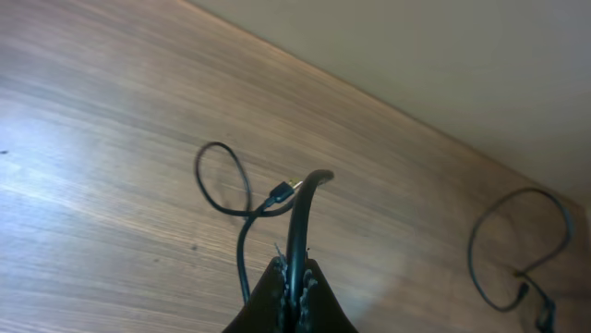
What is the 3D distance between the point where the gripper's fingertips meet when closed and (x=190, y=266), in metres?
0.356

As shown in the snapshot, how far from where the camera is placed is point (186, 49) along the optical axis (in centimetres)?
49.1

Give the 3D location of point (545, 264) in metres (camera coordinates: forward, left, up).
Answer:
(0.683, -0.575, -0.223)

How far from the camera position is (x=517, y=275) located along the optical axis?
639mm

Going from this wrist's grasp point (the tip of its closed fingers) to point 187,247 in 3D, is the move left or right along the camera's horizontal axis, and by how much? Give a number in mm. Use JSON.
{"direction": "left", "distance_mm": 148}

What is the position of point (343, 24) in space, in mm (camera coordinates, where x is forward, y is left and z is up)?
(484, -78, 231)

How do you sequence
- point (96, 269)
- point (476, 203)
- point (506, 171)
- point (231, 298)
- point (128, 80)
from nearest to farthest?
point (96, 269) → point (231, 298) → point (128, 80) → point (476, 203) → point (506, 171)

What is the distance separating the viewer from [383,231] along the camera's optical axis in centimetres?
54.0

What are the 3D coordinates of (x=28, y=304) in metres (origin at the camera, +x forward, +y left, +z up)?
(0.334, 0.301, -0.154)

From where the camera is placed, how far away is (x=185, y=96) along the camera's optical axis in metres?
0.468

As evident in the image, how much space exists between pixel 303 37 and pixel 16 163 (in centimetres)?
45.1

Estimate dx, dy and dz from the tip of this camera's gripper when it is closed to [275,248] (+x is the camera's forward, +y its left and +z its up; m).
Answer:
(0.361, 0.030, -0.090)

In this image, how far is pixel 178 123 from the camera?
17.82 inches

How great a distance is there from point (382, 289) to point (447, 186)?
272 millimetres

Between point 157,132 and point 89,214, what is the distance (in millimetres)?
139

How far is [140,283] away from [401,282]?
1.356 ft

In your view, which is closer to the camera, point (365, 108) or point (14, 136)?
point (14, 136)

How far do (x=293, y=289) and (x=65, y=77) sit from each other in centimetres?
48.6

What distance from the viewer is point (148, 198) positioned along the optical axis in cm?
40.9

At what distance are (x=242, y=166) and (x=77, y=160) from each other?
0.219 metres

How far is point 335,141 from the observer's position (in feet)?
1.815

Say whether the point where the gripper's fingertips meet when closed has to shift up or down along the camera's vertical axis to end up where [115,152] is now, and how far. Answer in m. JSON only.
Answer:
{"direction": "up", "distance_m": 0.054}

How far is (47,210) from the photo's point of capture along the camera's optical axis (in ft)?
1.190

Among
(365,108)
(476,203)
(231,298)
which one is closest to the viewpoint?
(231,298)

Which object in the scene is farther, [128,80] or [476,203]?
[476,203]

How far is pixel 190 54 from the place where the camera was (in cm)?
49.1

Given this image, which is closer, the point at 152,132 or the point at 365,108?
the point at 152,132
